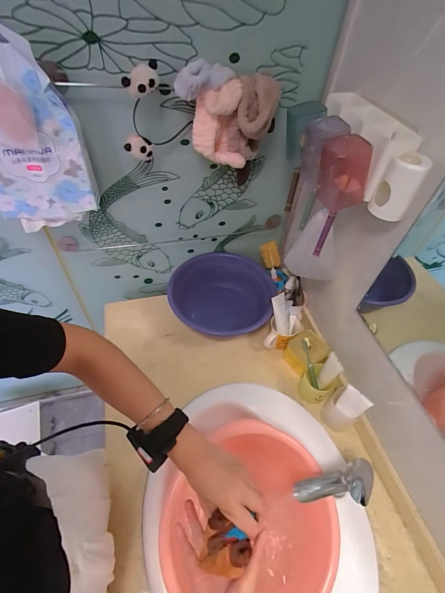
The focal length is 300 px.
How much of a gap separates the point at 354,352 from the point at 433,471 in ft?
0.917

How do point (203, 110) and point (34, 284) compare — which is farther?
point (34, 284)

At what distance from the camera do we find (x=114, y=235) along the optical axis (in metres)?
0.851

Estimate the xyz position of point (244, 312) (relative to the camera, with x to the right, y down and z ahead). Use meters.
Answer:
(0.066, 0.048, 0.913)

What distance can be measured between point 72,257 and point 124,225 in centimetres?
19.8

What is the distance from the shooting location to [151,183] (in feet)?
2.499

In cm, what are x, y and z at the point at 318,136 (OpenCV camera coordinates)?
(16.9, -28.1, 52.5)

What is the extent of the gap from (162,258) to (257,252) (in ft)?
1.011

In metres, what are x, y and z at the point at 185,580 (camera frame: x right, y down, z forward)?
(-0.065, 0.501, 0.526)

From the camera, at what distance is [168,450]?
16.39 inches

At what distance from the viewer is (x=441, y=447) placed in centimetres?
56.5

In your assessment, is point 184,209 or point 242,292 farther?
point 242,292

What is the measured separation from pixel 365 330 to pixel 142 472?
2.028 feet

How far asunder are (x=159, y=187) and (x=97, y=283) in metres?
0.401

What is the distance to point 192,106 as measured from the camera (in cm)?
62.9

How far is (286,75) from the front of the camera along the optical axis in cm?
63.5

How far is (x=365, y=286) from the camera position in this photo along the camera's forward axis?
0.685 metres

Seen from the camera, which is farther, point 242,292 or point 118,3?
point 242,292

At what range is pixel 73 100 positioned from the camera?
23.61 inches

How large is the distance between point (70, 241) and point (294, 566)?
0.922 m

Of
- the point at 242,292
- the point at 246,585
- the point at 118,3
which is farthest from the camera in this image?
the point at 242,292

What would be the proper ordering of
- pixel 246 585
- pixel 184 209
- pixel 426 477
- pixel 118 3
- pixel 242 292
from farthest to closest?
pixel 242 292 → pixel 184 209 → pixel 426 477 → pixel 118 3 → pixel 246 585

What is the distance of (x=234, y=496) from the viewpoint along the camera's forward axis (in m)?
0.388
